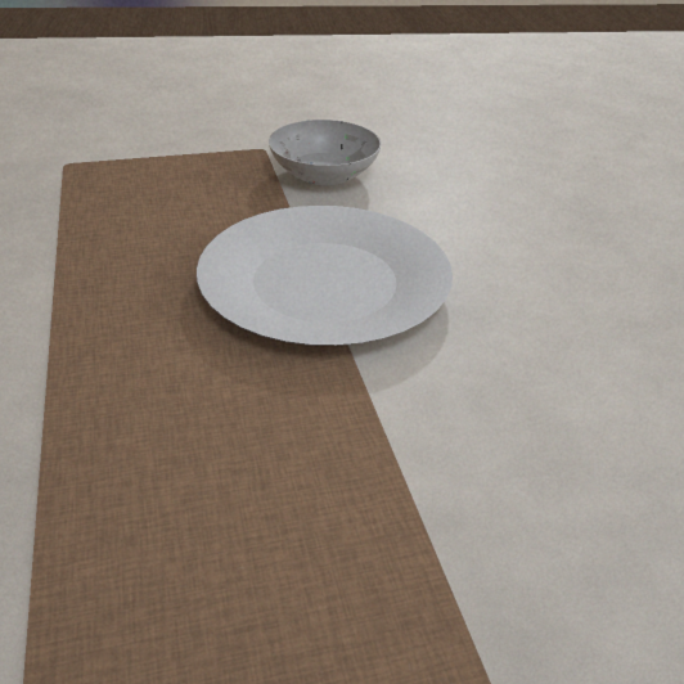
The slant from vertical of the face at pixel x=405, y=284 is 68 deg.
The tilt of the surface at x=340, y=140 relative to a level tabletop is 49 deg.
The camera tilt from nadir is 52 deg.
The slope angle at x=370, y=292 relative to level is 0 deg.
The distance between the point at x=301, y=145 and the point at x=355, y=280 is 24 centimetres.
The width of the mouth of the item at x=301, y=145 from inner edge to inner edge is 11 centimetres.
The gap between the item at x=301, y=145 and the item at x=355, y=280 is 5 centimetres.
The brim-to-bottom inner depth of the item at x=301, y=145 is 3 centimetres.
